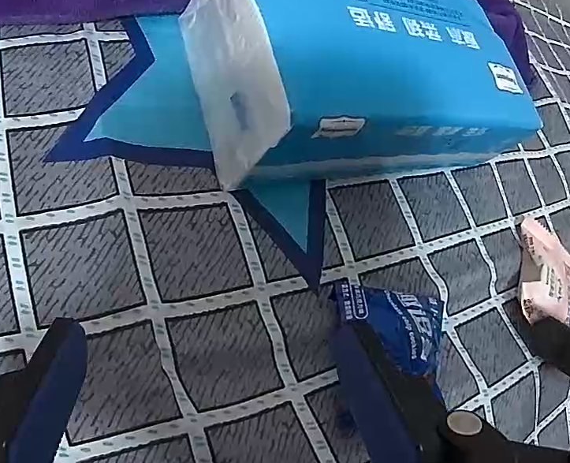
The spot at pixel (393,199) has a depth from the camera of 9 inches.
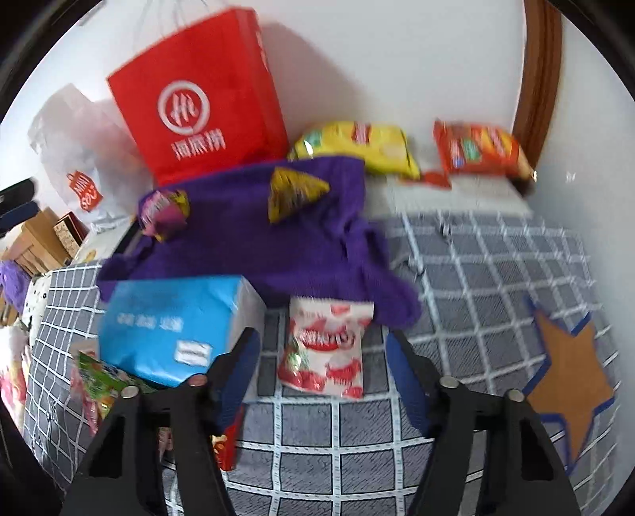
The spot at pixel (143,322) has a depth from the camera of 6 inches.
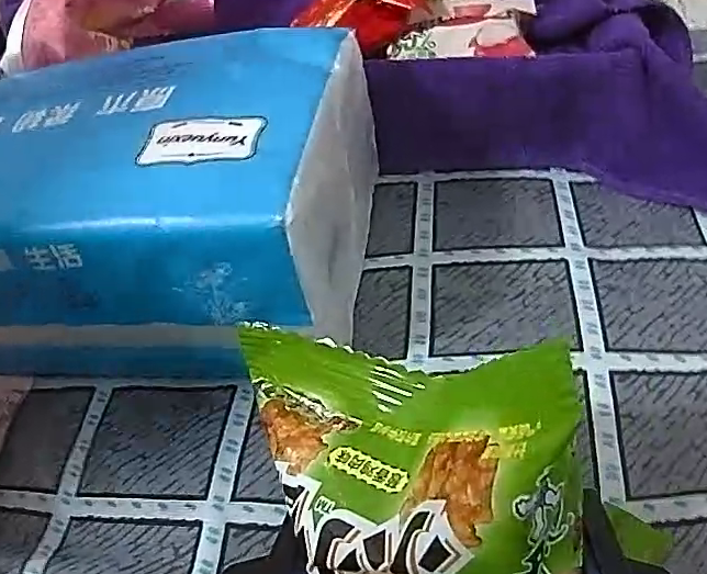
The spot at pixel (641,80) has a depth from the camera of 7 inches.
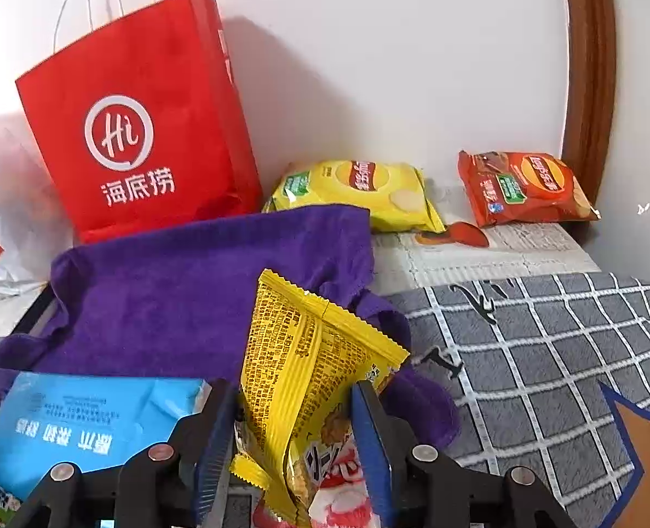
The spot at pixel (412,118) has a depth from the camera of 16 inches.
